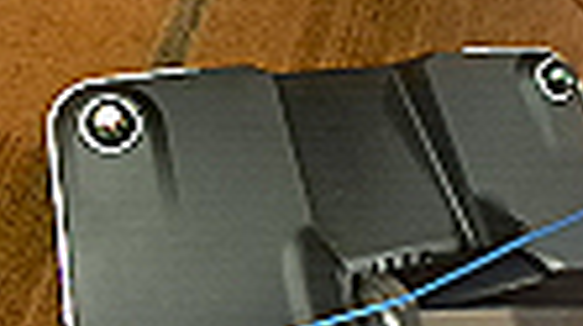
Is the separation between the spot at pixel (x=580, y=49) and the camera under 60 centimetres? no
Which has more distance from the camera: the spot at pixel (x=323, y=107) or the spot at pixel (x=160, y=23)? the spot at pixel (x=160, y=23)
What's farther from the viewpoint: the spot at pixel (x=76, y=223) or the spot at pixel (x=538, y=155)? the spot at pixel (x=538, y=155)
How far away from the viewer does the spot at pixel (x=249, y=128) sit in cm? 46.8 centimetres
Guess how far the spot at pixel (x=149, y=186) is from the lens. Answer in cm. 42.1 centimetres
